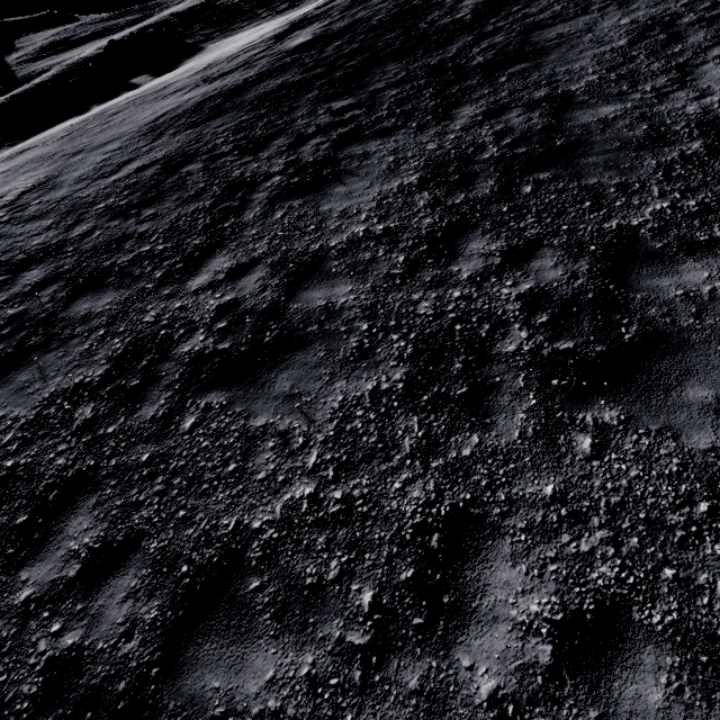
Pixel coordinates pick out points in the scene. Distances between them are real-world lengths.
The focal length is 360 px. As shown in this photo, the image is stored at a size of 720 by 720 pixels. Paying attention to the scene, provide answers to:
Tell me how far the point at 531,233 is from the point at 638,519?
12.1ft

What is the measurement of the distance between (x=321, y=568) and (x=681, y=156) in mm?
7311

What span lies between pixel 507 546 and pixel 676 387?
2241 mm

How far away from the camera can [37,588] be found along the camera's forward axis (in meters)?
3.45

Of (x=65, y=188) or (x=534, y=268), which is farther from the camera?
(x=65, y=188)

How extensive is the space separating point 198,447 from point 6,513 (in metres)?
2.25

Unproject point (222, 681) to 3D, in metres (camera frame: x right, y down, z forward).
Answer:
(-1.06, 2.47, 2.77)

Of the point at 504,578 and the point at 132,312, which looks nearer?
the point at 504,578

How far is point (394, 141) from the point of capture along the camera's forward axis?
7.23 meters

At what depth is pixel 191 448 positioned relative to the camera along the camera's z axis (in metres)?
4.02

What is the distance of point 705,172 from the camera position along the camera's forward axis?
16.5 feet

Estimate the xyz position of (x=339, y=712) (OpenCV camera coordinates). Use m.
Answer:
(-0.15, 2.49, 2.54)

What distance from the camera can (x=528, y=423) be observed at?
348cm

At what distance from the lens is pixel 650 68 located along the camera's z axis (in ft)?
22.4

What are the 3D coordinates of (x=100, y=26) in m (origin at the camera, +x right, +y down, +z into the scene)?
(-33.99, -43.72, 47.19)

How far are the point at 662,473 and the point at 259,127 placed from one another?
1037 centimetres

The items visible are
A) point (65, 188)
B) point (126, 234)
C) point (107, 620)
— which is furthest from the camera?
point (65, 188)

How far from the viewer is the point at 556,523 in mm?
2955

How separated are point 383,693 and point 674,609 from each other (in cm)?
213

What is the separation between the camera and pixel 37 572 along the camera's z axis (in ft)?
11.6

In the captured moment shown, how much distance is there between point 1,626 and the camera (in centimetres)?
331

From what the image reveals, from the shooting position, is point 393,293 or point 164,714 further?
point 393,293

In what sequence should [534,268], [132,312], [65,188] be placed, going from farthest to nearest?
[65,188], [132,312], [534,268]
